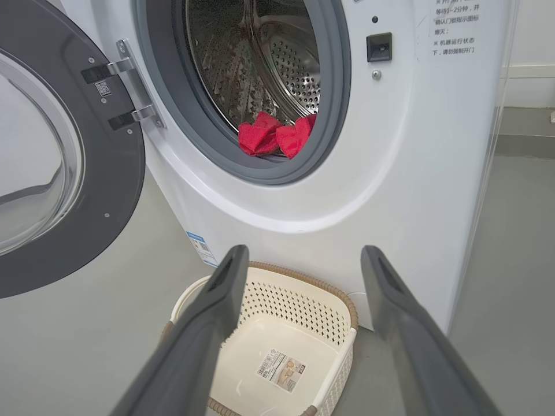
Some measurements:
Would point [240, 349] be more than 51 in from the camera in this shot? (Y/N)
=> N.
What's nearer the camera in this picture, point [411, 356] or point [297, 236]?
=> Point [411, 356].
What's the as-the-crow-flies distance from point [378, 360] to point [275, 367]? No need to be exact.
=> 7 in.
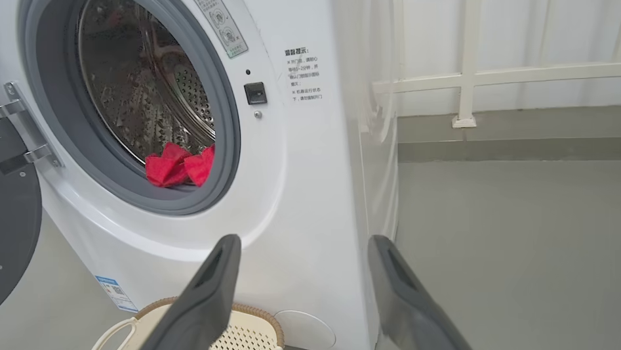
Would point [60, 98] be more than 26 in from the camera in this shot? (Y/N)
=> N.
What's nearer the camera in this picture, point [468, 157] or point [102, 159]?
=> Point [102, 159].
What's the as-the-crow-flies distance from point [468, 157] to point [102, 159]? No need to be exact.
=> 42 in.
